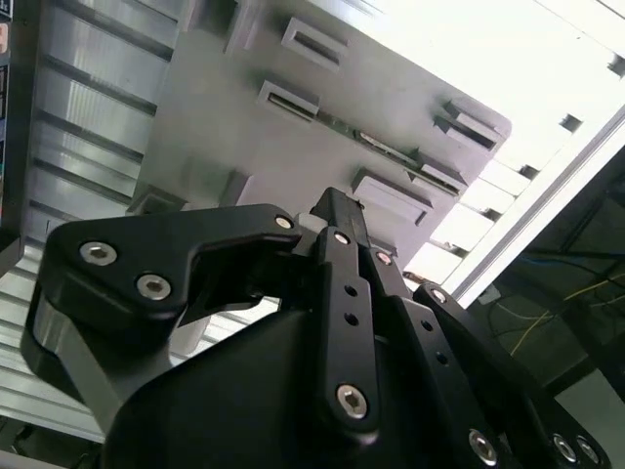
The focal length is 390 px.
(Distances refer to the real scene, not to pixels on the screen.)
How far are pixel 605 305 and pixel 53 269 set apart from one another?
1.679m

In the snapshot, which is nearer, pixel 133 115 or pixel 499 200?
pixel 133 115

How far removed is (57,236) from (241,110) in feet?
0.657

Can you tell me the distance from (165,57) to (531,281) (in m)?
1.367

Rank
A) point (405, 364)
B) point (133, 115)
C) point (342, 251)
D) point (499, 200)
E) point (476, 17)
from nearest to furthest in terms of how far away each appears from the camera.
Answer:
point (405, 364), point (342, 251), point (476, 17), point (133, 115), point (499, 200)

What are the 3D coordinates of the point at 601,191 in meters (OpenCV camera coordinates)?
(0.832, -0.116, 1.098)

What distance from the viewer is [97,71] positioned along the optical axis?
251mm

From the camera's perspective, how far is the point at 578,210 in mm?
1133

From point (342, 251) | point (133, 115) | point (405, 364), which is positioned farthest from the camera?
point (133, 115)

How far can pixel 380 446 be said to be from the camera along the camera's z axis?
0.216 feet

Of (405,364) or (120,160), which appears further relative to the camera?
(120,160)

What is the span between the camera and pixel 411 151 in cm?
26.5

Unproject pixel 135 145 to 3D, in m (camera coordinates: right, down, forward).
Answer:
(-0.127, -0.062, 0.278)

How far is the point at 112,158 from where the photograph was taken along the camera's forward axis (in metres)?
0.284

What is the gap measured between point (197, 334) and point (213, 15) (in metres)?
0.181

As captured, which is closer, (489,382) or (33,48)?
(489,382)

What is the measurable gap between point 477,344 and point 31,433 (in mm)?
2774

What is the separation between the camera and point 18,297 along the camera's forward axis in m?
0.361

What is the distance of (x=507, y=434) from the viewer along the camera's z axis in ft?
0.294

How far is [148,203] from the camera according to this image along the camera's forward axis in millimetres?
283

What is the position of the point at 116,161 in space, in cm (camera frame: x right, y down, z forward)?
(-14.4, -5.2, 28.5)

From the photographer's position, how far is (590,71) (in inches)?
9.47

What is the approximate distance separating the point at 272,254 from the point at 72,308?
0.053 meters
